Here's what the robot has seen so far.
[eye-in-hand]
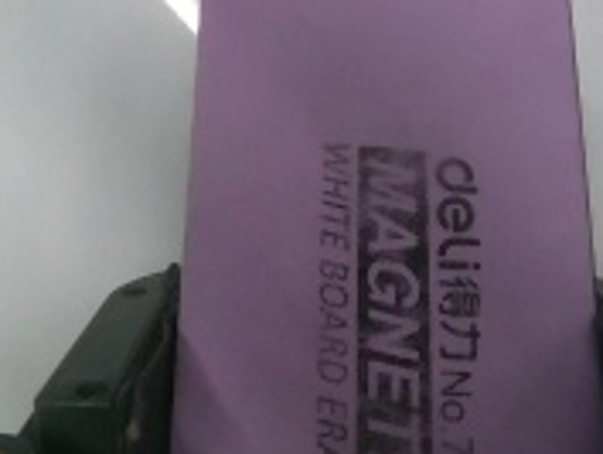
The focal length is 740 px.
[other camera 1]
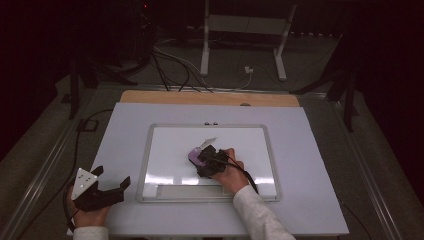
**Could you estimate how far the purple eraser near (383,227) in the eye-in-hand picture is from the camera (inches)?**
3.2

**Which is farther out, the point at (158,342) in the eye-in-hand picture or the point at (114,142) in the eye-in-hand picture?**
point at (114,142) in the eye-in-hand picture

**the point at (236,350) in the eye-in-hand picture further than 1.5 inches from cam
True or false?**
true

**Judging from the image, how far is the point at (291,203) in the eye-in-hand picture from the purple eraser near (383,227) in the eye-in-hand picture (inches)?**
0.4

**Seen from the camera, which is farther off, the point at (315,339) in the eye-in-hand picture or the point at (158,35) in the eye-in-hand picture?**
point at (158,35) in the eye-in-hand picture

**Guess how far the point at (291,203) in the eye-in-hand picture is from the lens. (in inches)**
3.2

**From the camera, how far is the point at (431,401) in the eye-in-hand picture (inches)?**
3.0

